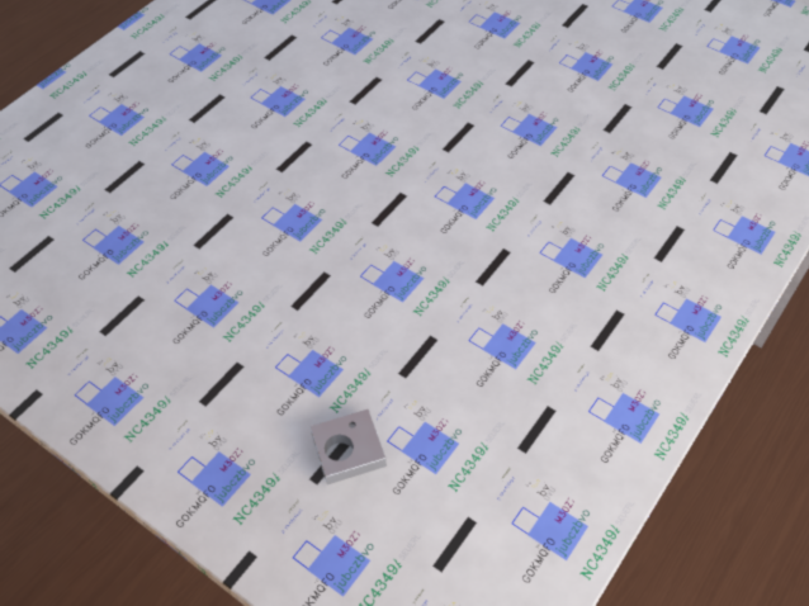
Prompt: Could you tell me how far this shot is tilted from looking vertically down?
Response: about 35 degrees

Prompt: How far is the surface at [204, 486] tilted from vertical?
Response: about 90 degrees

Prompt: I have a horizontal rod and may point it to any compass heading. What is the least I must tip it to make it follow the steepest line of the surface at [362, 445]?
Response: about 0 degrees

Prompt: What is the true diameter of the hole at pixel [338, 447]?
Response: about 33 mm

